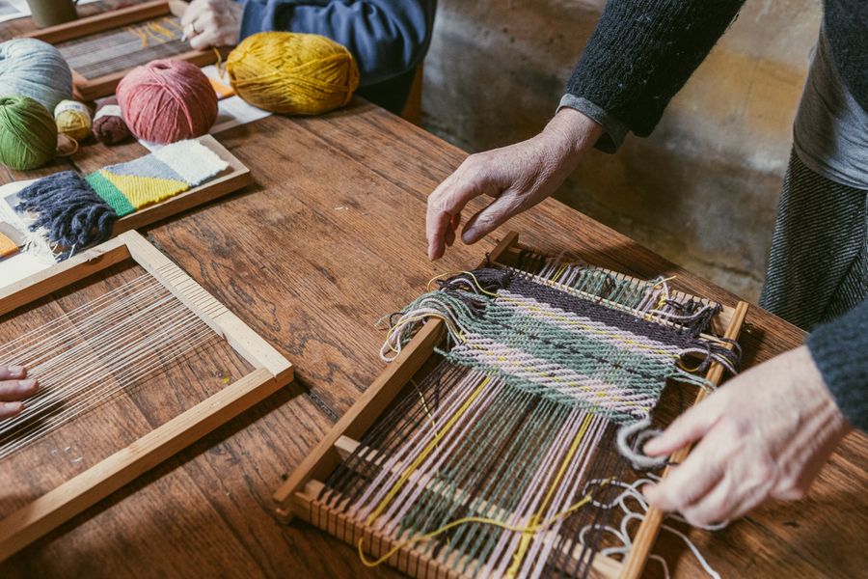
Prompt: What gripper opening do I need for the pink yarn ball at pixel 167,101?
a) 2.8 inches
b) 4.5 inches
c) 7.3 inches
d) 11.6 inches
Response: b

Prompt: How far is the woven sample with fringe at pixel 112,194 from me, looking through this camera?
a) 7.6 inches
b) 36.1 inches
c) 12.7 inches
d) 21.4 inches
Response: b

